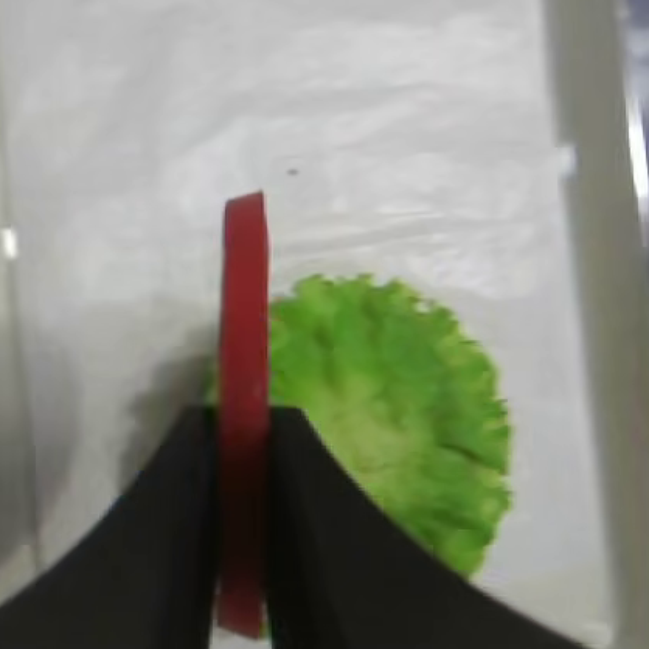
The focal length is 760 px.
Estimate how far the lettuce located at (x=398, y=406) lies from the slice located at (x=242, y=339) in the physical scene. I need it in inches. Format: JSON -> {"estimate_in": 5.8}
ok so the slice and the lettuce, which one is further away from the camera in this shot
Format: JSON -> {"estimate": "lettuce"}
The slice — how long is it? I need it in inches. Format: JSON -> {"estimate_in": 2.7}
